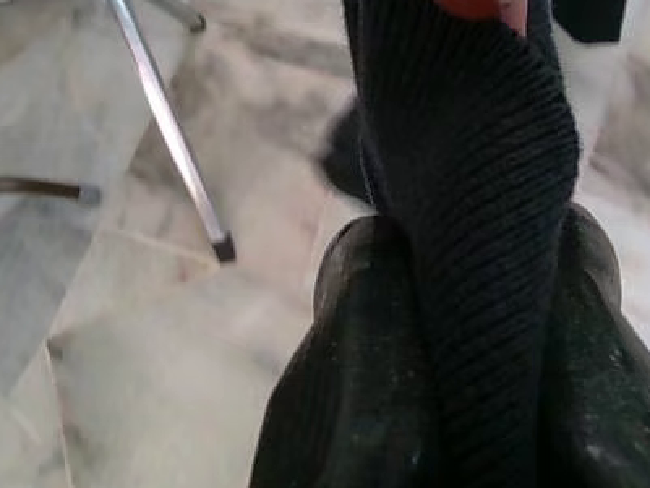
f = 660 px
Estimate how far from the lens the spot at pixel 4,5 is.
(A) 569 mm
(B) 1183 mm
B
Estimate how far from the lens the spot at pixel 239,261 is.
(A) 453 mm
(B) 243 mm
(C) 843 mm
C
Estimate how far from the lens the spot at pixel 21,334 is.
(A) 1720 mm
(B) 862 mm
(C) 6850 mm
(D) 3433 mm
B
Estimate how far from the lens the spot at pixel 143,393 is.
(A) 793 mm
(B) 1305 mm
A
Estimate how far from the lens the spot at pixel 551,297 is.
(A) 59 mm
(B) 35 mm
A
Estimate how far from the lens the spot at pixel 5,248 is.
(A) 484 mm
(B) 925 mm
B
